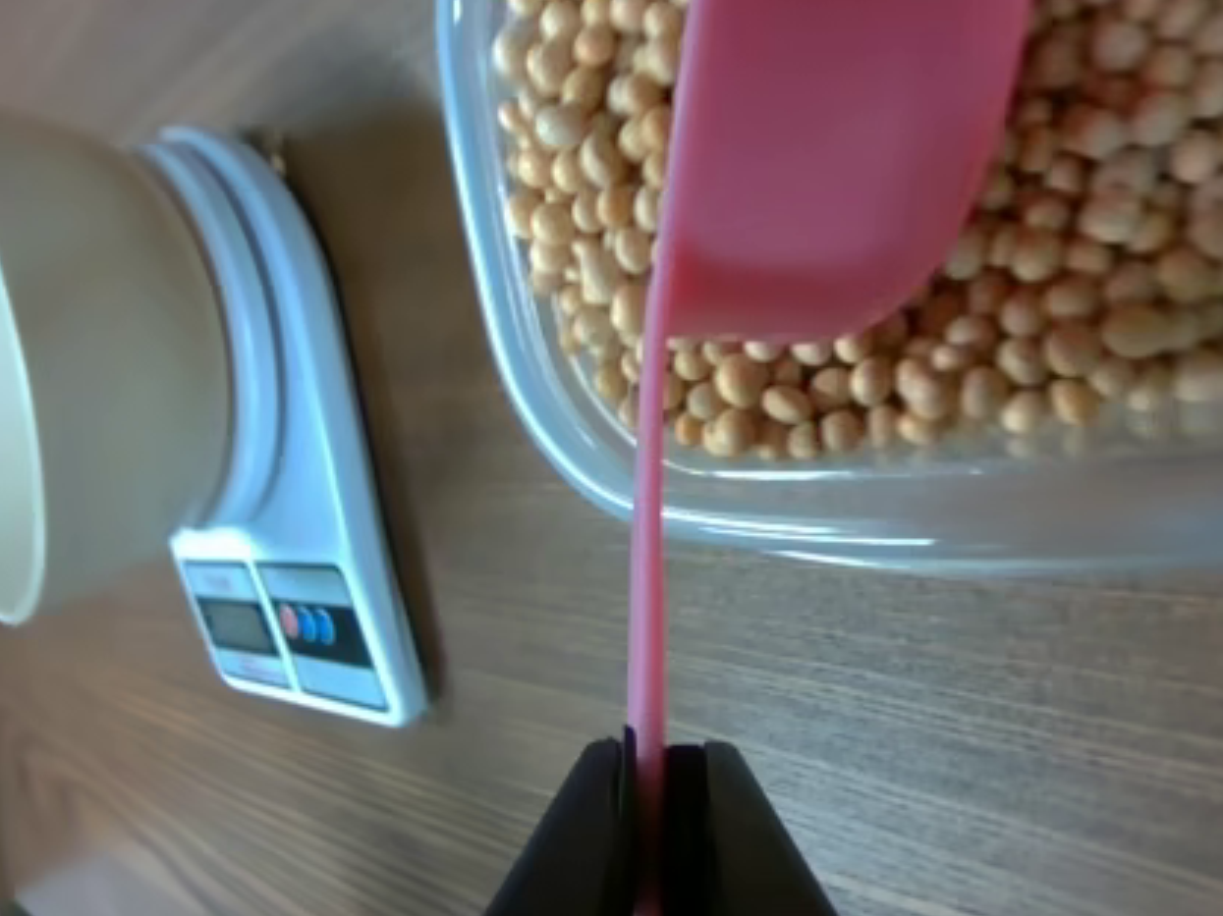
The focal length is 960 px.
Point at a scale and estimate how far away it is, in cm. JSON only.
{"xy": [284, 561], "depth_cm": 34.4}
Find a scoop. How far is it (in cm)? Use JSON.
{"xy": [856, 36], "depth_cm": 10.1}
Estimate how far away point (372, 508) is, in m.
0.32
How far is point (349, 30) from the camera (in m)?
0.30
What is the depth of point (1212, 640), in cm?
16.2
